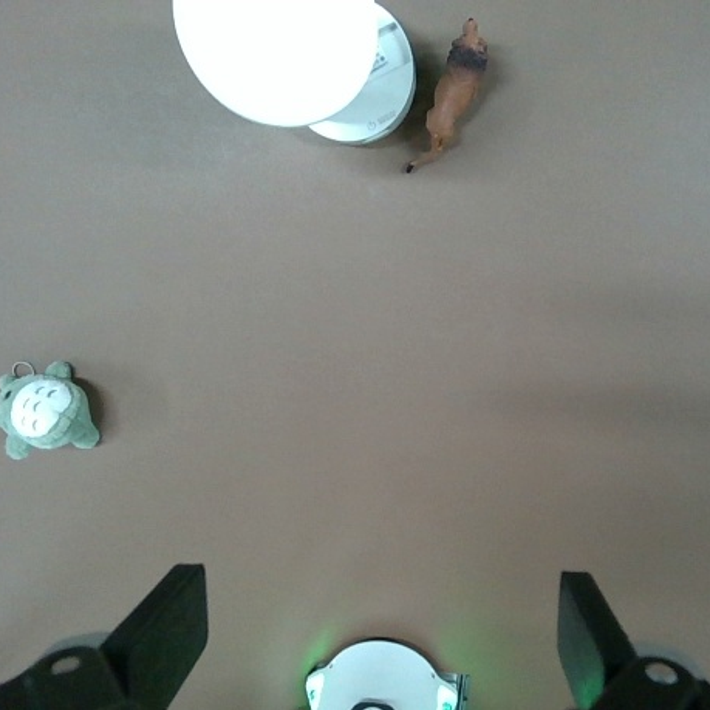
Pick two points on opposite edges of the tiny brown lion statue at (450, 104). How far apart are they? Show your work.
True size ~ 11.6 cm
Edge pixels: (430, 161), (477, 33)
Size in pixels = sqrt((477 - 430)**2 + (161 - 33)**2) = 136 px
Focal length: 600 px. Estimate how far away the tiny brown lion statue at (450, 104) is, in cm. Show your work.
Distance = focal length * true size / size in pixels = 600 * 11.6 / 136 = 51.2 cm
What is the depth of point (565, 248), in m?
0.592
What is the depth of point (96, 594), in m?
0.743
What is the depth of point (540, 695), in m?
0.752
